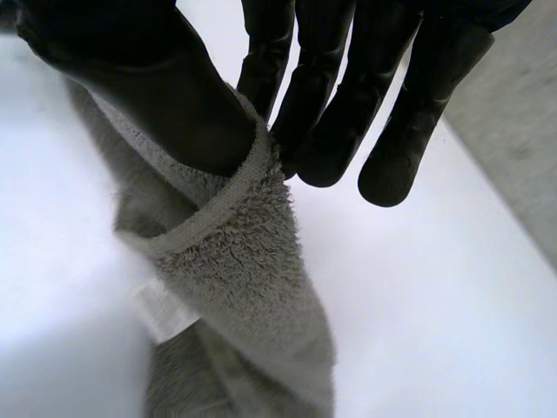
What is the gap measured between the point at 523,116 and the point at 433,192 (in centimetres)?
23.8

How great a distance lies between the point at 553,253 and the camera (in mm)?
601

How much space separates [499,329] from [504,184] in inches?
12.36

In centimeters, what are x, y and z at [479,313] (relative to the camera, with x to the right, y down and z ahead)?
(26.1, 13.8, 43.6)

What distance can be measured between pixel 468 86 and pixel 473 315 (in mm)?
441

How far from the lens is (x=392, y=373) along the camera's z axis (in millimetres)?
337

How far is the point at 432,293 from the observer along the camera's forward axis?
0.417 meters

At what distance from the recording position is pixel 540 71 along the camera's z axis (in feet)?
1.842

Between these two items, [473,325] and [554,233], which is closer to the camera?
[473,325]

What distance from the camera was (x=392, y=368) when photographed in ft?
1.116

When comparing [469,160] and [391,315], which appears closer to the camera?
[391,315]

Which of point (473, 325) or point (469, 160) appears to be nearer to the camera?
point (473, 325)

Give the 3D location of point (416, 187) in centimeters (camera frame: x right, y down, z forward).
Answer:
(21.1, -2.8, 51.2)

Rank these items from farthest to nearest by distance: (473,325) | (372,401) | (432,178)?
(432,178), (473,325), (372,401)

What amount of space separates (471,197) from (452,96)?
0.219m

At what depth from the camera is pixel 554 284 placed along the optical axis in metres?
0.578

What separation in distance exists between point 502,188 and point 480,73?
218 millimetres

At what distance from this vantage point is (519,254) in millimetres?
571

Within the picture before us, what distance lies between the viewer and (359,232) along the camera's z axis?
1.342ft

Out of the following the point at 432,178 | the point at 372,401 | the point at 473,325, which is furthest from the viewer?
the point at 432,178

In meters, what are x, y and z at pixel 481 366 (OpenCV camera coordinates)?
(0.237, 0.184, 0.390)

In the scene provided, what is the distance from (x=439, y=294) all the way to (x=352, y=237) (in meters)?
0.135

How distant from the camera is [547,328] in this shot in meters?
0.496
